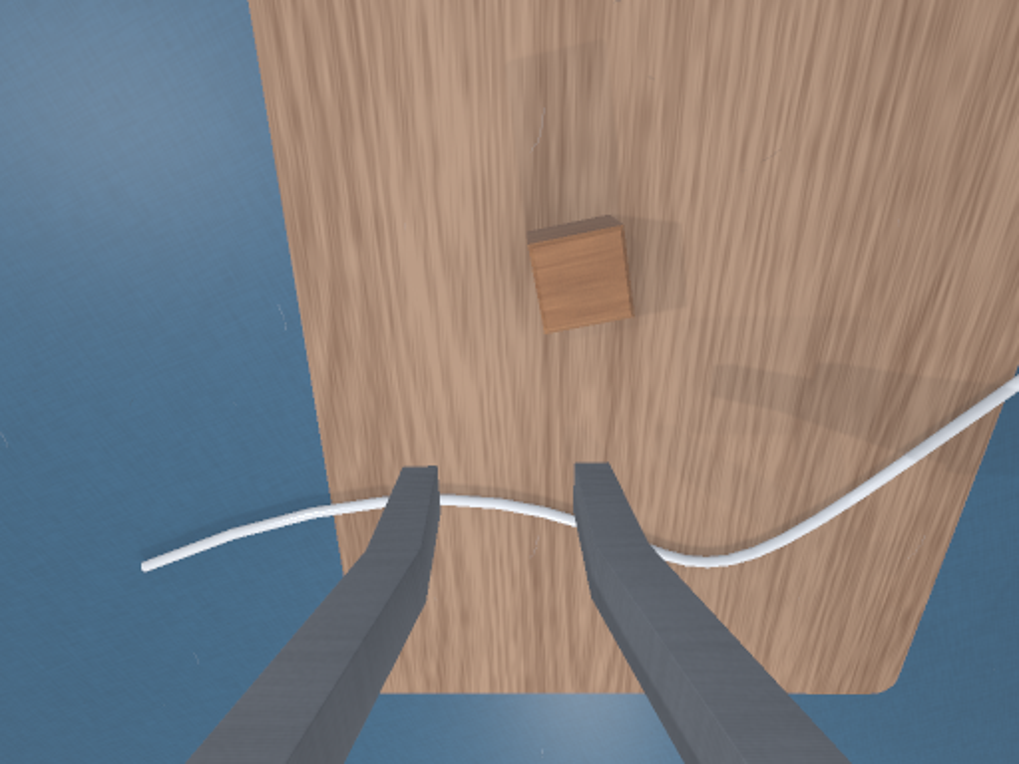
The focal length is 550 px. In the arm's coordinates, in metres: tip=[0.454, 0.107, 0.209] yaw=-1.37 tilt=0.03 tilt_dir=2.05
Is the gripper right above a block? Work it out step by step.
Block: pixel (582, 273)
Spot straight below the gripper: (510, 328)
Error right in the picture: about 0.025 m
Error up in the picture: about 0.030 m
Picture right, in the arm's axes = (cos(yaw), sin(yaw)) = (cos(-1.37), sin(-1.37)) = (0.199, -0.980)
Picture up, in the arm's axes = (-sin(yaw), cos(yaw)) = (0.980, 0.199)
Move = error right * picture right + error up * picture up = 0.025 * (0.199, -0.980) + 0.030 * (0.980, 0.199) = (0.034, -0.019) m
Target = tip + move = (0.454, 0.107) + (0.034, -0.019) = (0.488, 0.088) m
Length of the move = sqrt(0.034^2 + (-0.019)^2) = 0.039 m
Lined up (within 0.02 m)? 0.039 >= 0.02, so no
